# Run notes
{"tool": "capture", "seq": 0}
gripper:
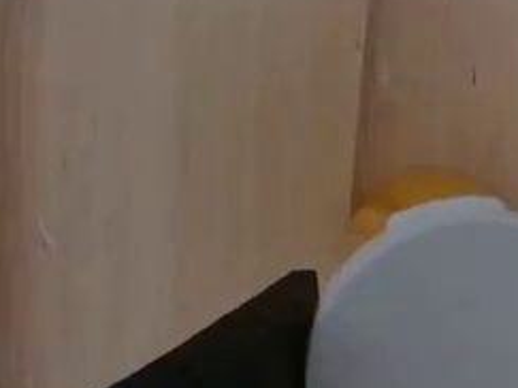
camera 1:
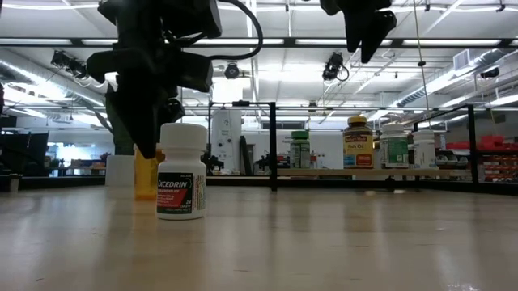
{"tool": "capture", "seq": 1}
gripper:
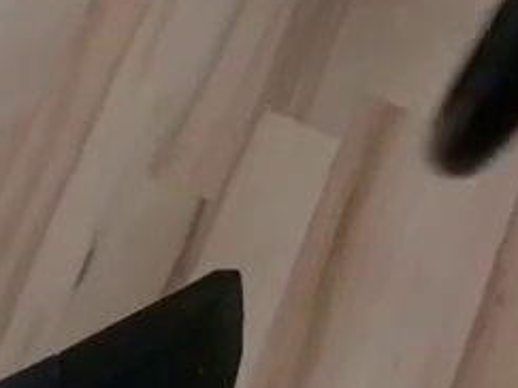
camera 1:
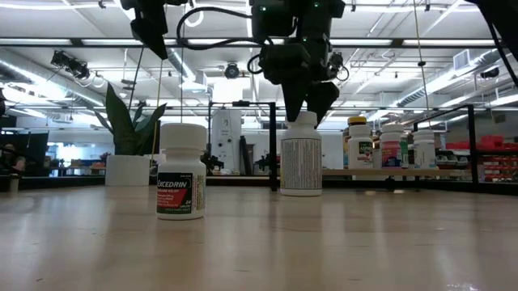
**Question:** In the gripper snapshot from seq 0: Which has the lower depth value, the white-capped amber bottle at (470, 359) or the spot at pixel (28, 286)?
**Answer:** From the camera's viewpoint, the closer of the white-capped amber bottle at (470, 359) and the spot at pixel (28, 286) is the white-capped amber bottle at (470, 359).

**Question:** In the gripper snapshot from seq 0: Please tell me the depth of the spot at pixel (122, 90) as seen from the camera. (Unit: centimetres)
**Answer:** The range from the camera to the spot at pixel (122, 90) is 15.8 centimetres.

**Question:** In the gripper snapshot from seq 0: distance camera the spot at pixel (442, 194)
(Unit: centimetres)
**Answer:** Looking through the camera, the spot at pixel (442, 194) is about 14.5 centimetres away.

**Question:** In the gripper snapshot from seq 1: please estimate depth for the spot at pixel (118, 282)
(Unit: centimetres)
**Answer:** The spot at pixel (118, 282) is at a depth of 34.8 centimetres.

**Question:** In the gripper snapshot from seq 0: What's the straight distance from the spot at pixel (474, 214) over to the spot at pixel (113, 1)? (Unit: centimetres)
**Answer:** The vector from the spot at pixel (474, 214) to the spot at pixel (113, 1) has a length of 10.0 centimetres.

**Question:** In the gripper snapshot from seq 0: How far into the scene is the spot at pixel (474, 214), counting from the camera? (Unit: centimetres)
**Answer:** The depth of the spot at pixel (474, 214) is 8.5 centimetres.

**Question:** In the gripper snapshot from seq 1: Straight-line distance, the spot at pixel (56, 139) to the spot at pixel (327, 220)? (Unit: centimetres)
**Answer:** The spot at pixel (327, 220) lies at a distance from the spot at pixel (56, 139) of about 13.4 centimetres.

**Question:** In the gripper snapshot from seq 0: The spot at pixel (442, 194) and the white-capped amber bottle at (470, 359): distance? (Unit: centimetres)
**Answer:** The actual distance between the spot at pixel (442, 194) and the white-capped amber bottle at (470, 359) is close to 6.4 centimetres.

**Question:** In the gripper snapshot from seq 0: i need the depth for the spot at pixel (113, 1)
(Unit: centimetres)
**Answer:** The spot at pixel (113, 1) lies at roughly 15.5 centimetres from the camera.

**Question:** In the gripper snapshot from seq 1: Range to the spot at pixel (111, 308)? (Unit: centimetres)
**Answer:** The range from the camera to the spot at pixel (111, 308) is 34.7 centimetres.

